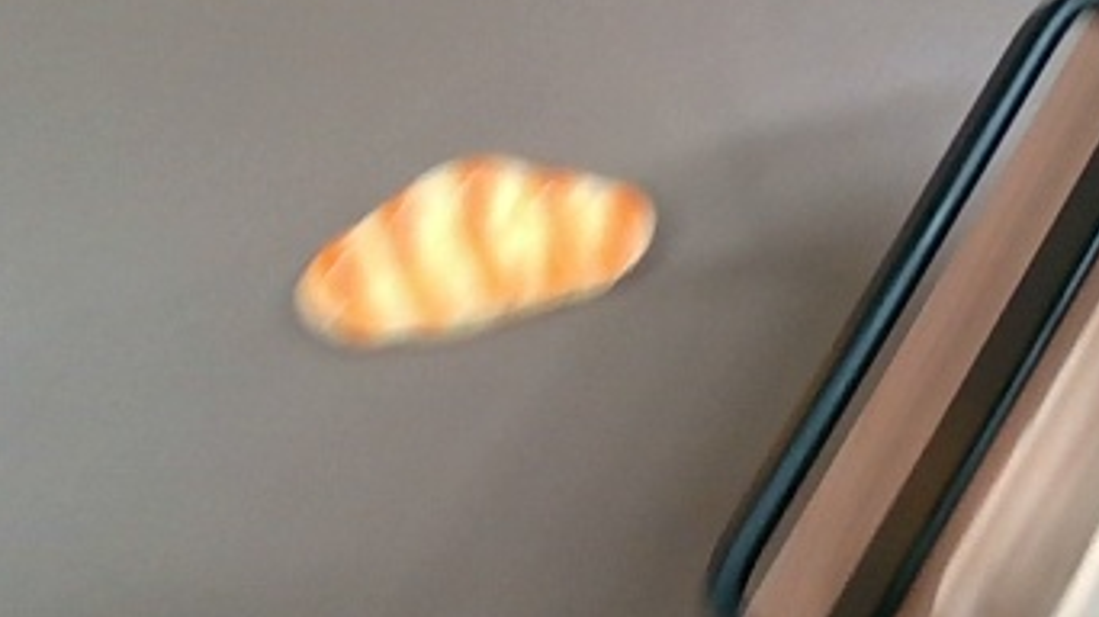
<question>How much jaw opening does the small orange bread roll require?
(A) 66 mm
(B) 118 mm</question>
<answer>(A)</answer>
<question>whats closer to the camera the handle or the small orange bread roll
(A) the handle
(B) the small orange bread roll</question>
<answer>(A)</answer>
<question>I'd like to know the distance between the small orange bread roll at (477, 252) and the handle at (901, 271).
(A) 137 mm
(B) 254 mm
(C) 469 mm
(D) 74 mm</question>
<answer>(B)</answer>
